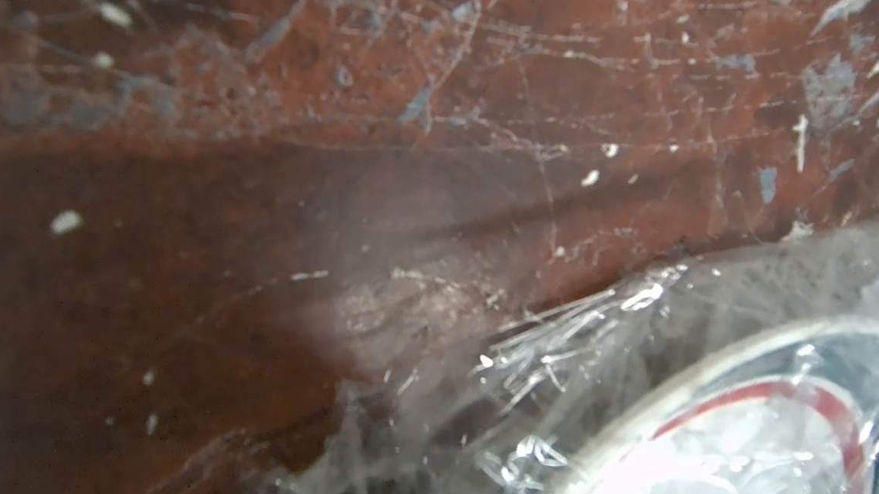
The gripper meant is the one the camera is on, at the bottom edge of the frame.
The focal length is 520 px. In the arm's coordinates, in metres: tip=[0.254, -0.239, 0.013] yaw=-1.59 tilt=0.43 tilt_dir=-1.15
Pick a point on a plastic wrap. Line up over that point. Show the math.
Plastic wrap: at (699, 449)
Spot straight below the gripper: (386, 479)
Offset right in the image ≈ 0.073 m
Offset up in the image ≈ -0.010 m (measured parallel to the ground, though from here the point appears above the landing spot)
Image right, in the arm's axes = (cos(yaw), sin(yaw)) = (cos(-1.59), sin(-1.59)) = (-0.019, -1.000)
Image up, in the arm's axes = (-sin(yaw), cos(yaw)) = (1.000, -0.019)
Move = offset right × image right + offset up × image up = 0.073 × (-0.019, -1.000) + (-0.010) × (1.000, -0.019) = (-0.011, -0.073) m
New position = tip + move = (0.254, -0.239) + (-0.011, -0.073) = (0.243, -0.312) m
Length of the move = √((-0.011)² + (-0.073)²) = 0.074 m
Already lined up (within 0.02 m)? 0.074 ≥ 0.02, so no
